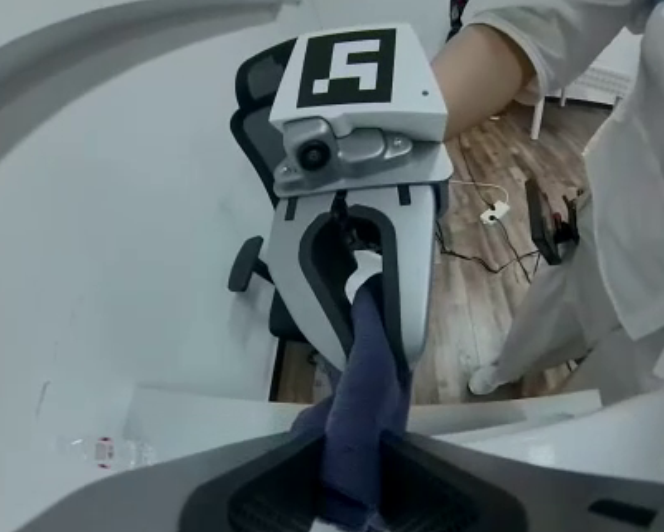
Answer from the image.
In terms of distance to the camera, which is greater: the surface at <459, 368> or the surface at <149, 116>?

surface at <459, 368>

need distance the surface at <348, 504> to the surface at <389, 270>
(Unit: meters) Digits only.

0.105

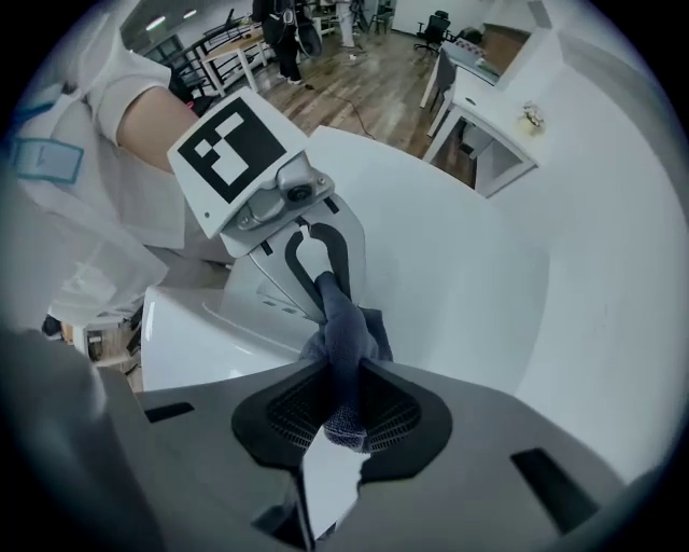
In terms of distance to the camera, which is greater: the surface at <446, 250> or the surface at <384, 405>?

surface at <446, 250>

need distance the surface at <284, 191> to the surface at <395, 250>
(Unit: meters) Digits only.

0.320

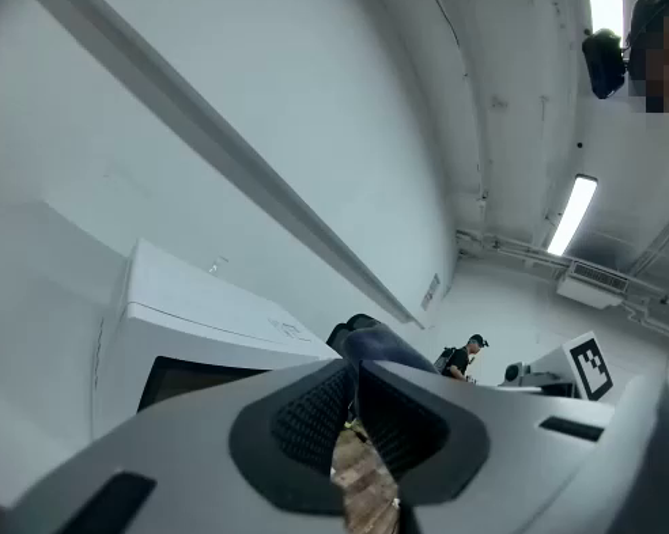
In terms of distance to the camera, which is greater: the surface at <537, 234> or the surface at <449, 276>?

surface at <449, 276>

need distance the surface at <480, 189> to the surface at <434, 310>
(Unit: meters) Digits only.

2.202

